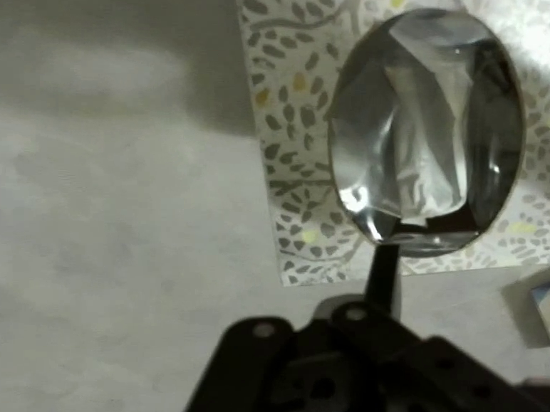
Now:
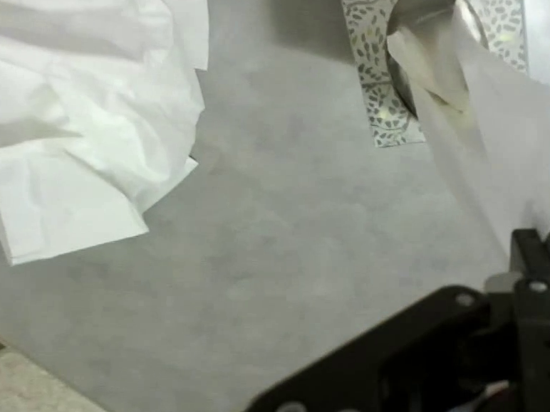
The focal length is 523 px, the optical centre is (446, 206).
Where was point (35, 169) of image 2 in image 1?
out of view
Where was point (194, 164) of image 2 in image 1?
out of view
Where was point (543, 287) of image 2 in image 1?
on the gripper
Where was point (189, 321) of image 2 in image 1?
out of view
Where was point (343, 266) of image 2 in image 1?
out of view
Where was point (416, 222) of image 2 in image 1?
hidden
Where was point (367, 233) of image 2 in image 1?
hidden
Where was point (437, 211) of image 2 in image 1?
hidden
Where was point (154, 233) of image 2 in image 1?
out of view
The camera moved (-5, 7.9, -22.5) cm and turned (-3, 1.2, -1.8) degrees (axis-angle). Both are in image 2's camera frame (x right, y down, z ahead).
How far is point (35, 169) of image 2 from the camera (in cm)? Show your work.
Same point in image 1: out of view, so can't triangulate
Depth by eye ≈ 41.5 cm
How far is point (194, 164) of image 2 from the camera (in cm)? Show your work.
Same point in image 1: out of view, so can't triangulate
Depth by eye ≈ 53.8 cm
